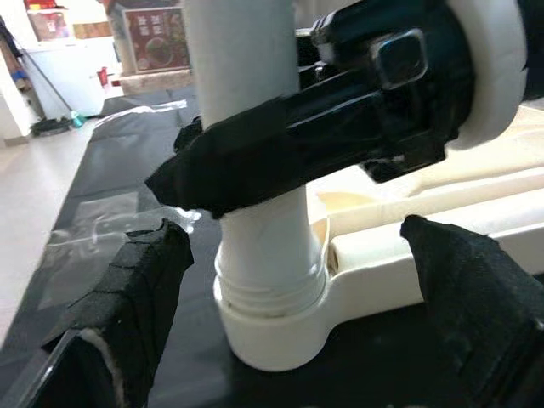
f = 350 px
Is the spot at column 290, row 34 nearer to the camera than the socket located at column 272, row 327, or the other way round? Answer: Looking at the socket located at column 272, row 327 and the spot at column 290, row 34, the camera sits closer to the spot at column 290, row 34.
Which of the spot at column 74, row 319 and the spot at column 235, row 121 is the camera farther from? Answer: As for the spot at column 74, row 319 and the spot at column 235, row 121, the farther away is the spot at column 235, row 121.
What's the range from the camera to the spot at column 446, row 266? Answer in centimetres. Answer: The depth of the spot at column 446, row 266 is 8.1 cm.
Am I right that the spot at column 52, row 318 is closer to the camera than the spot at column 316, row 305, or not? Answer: Nope.
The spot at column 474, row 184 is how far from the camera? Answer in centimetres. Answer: From the viewpoint of this photo, the spot at column 474, row 184 is 23.8 cm away.
